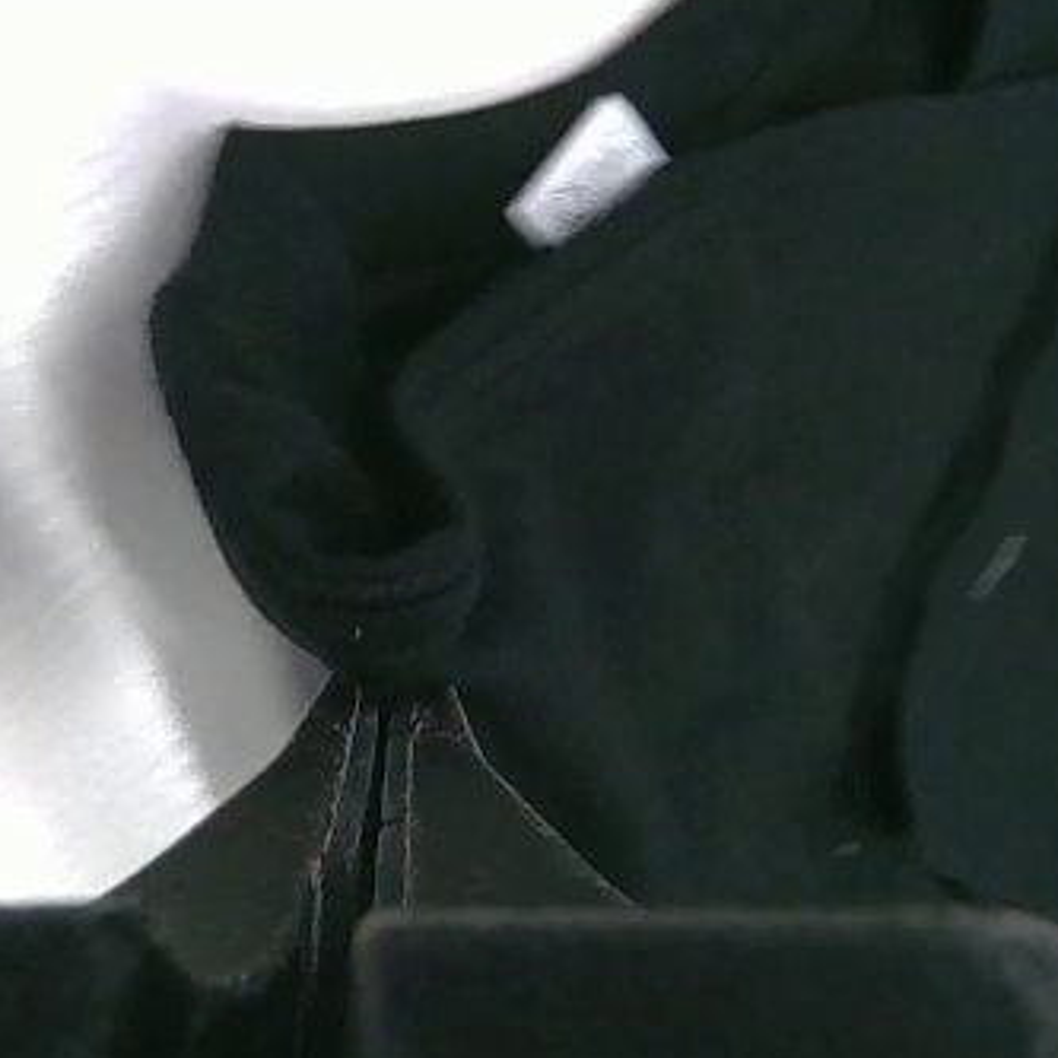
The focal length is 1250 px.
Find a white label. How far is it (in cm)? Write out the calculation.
Position in the image: (605, 160)
Edges: (554, 149), (611, 206)
Size in pixels = √((611 - 554)² + (206 - 149)²) = 81 px
Actual size ≈ 1.2 cm
Depth = focal length · actual size / size in pixels = 1250 · 1.2 / 81 = 18.5 cm
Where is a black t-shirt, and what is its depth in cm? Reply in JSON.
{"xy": [942, 503], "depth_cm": 23.5}
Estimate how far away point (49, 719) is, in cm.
17.4
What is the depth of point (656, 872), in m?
0.20
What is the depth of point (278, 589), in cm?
14.8
